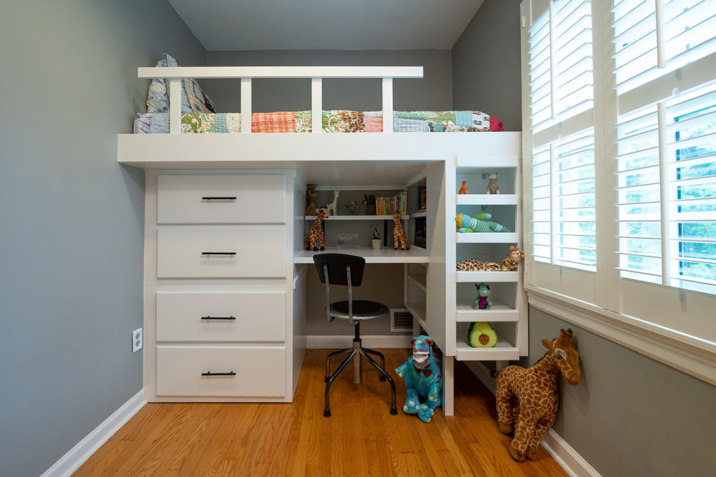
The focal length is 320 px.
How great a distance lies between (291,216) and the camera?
1.90 m

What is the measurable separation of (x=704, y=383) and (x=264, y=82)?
3207 mm

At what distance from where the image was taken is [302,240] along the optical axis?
2.51m

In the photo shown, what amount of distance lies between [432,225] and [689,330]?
1197mm

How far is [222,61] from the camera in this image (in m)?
2.87

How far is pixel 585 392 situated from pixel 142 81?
267 cm

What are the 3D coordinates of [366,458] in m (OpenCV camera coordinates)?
(0.04, 0.97, 1.44)

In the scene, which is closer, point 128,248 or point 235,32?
point 128,248

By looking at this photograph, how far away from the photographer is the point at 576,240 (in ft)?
4.29

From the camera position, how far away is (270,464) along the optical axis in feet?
4.58

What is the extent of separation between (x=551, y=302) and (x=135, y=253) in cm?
216

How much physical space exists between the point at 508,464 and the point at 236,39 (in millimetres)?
3377

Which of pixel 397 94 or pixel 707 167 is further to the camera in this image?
pixel 397 94

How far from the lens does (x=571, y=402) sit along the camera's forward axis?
4.48ft

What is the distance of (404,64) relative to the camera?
2896mm

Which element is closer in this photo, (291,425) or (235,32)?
(291,425)

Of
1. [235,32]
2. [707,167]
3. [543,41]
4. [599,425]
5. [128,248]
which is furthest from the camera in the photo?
[235,32]

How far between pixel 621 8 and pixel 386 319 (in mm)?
2365

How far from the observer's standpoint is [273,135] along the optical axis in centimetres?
166

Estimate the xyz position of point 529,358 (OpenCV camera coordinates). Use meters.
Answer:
(0.89, 0.62, 1.68)

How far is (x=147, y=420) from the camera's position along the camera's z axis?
5.65 feet

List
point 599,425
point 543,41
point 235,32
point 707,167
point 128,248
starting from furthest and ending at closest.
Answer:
point 235,32
point 128,248
point 543,41
point 599,425
point 707,167

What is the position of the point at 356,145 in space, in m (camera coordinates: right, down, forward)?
(-0.01, -0.47, 1.66)
